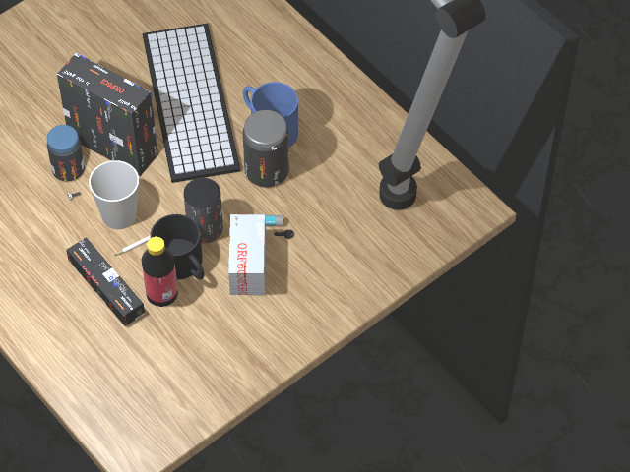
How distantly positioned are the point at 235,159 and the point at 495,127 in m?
0.49

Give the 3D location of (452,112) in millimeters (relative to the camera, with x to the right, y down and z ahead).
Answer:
(261, -235, 3520)

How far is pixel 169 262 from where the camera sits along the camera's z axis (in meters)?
3.21

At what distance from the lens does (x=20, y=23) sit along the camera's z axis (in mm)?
3663

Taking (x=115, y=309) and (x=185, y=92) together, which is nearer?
(x=115, y=309)

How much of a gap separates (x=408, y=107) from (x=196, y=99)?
1.403 feet

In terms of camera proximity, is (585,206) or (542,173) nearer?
(542,173)

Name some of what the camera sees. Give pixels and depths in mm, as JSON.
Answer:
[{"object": "mug", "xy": [181, 244], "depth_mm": 3372}, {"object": "cup", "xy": [115, 193], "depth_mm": 3406}]

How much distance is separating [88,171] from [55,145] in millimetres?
116

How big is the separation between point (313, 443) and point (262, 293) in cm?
91.6

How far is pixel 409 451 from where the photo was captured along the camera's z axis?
4.14 m

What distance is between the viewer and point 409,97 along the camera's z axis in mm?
3631

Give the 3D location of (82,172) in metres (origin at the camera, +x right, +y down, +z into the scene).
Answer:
(-0.433, -0.118, 3.452)

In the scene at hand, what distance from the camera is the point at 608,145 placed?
181.27 inches

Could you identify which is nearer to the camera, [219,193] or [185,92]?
[219,193]

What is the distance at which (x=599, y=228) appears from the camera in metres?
4.47

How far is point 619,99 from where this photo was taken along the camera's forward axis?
15.360ft

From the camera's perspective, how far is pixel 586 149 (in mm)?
4596
